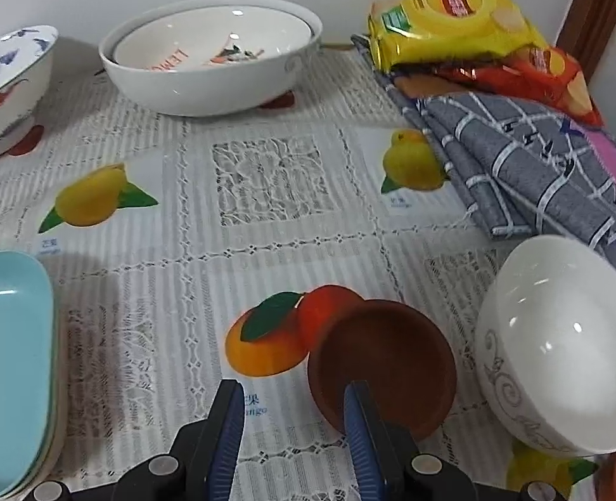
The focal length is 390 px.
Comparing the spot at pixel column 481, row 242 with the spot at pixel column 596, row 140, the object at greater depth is the spot at pixel column 596, row 140.
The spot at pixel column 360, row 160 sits 29.2 cm from the camera.
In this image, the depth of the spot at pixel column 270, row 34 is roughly 35.4 cm.
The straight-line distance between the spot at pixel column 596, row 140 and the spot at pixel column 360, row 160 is 25.7 cm.
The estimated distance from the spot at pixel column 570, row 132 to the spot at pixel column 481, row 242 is 16.9 cm.
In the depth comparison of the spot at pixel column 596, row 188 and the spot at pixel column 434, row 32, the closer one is the spot at pixel column 596, row 188.
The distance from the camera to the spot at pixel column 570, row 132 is 29.5 cm.
